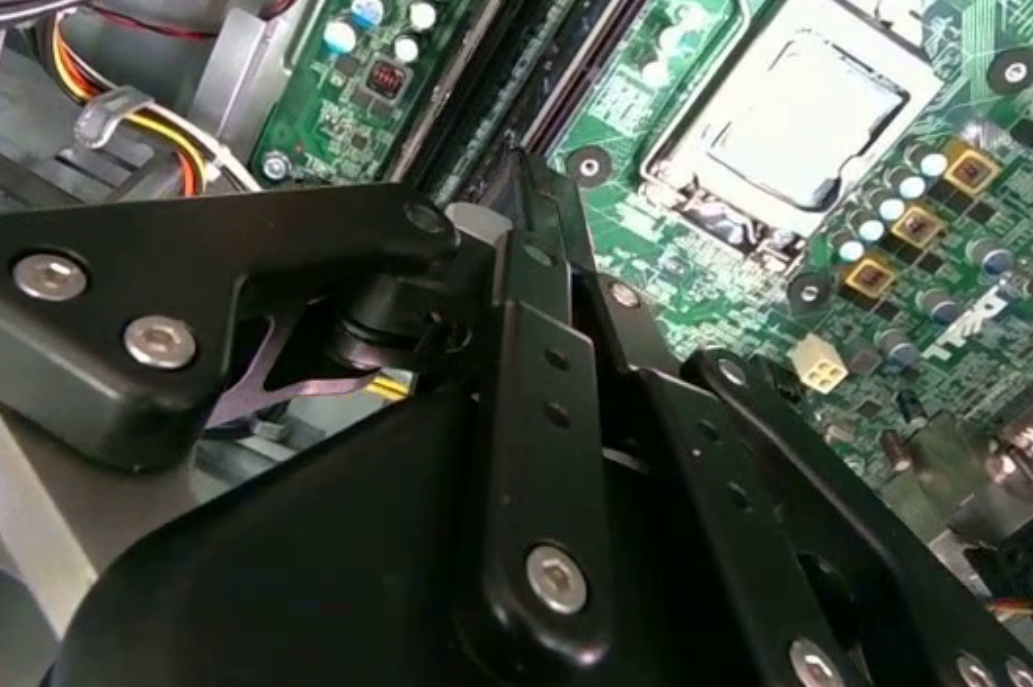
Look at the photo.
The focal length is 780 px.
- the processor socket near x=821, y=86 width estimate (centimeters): 5.6
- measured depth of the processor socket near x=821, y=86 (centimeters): 18.8
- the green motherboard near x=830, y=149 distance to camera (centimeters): 19.5
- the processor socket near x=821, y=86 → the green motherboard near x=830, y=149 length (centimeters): 1.7
